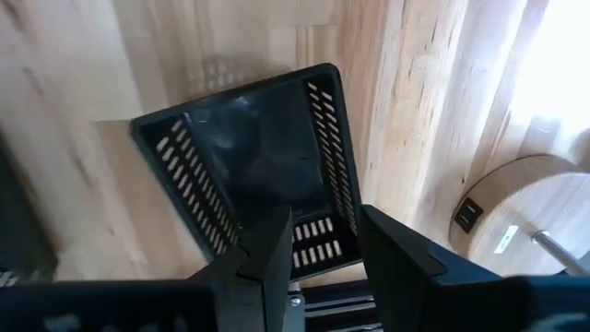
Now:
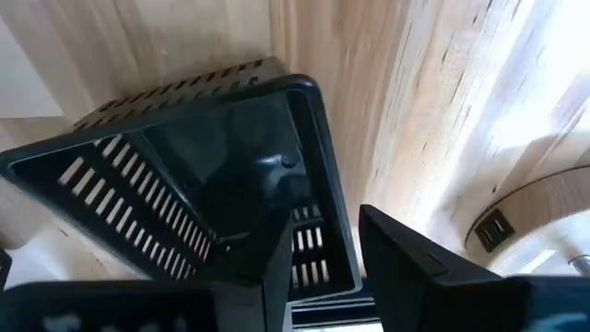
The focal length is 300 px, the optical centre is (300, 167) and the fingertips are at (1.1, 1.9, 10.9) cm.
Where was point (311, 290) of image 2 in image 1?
[328, 261]
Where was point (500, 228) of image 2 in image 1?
[472, 211]
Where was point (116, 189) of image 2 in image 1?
[184, 166]
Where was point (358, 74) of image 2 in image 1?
[354, 85]
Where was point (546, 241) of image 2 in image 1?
[509, 218]
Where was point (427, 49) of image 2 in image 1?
[398, 67]
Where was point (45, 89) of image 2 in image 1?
[136, 97]
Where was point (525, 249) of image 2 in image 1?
[495, 226]
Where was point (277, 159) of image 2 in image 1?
[296, 152]
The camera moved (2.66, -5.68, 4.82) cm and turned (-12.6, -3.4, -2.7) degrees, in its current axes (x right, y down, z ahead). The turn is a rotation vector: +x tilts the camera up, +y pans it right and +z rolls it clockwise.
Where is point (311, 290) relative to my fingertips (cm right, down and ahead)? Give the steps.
In image 1: (328, 261)
Lens distortion: small
Corrected for the turn = (328, 261) rotated by (12.6, 3.4, 2.7) degrees = (342, 194)
Shift in y = 194 − 290 = -96 px
Pixels from centre = 194 − 167 = 27 px
Depth = (focal length × move down − pixels from centre × move ahead) ÷ shift = (300 × (-5.68) − 27 × 4.82) ÷ (-96) = (-1704 − 130.14) ÷ (-96) = -1834.14 ÷ (-96) = 19.1 cm
Right of the camera = (x − centre x) × depth ÷ focal length = (311 − 300) × 19.1 ÷ 300 = 0.7 cm
Down from the camera = (y − centre y) × depth ÷ focal length = (290 − 167) × 19.1 ÷ 300 = 7.8 cm
From the fingertips = (right, down, depth) − fingertips = (0.7, 7.8, 19.1) − (1.1, 1.9, 10.9) = (-0.4, 5.9, 8.2) cm
If I closed now, would that point be between the fingertips? no
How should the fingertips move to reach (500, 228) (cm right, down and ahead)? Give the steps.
In image 1: (472, 211)
Lens distortion: small
Corrected for the turn = (472, 211) rotated by (12.6, 3.4, 2.7) degrees = (494, 154)
Shift in y = 154 − 228 = -74 px
Pixels from centre = 154 − 167 = -13 px
Depth = (focal length × move down − pixels from centre × move ahead) ÷ shift = (300 × (-5.68) − (-13) × 4.82) ÷ (-74) = (-1704 − (-62.66)) ÷ (-74) = -1641.34 ÷ (-74) = 22.2 cm
Right of the camera ≈ 15.0 cm
Down from the camera ≈ 4.6 cm
From the fingertips = (right, down, depth) − fingertips = (15.0, 4.6, 22.2) − (1.1, 1.9, 10.9) = (13.9, 2.7, 11.3) cm
If I closed now, would that point be between the fingertips? no
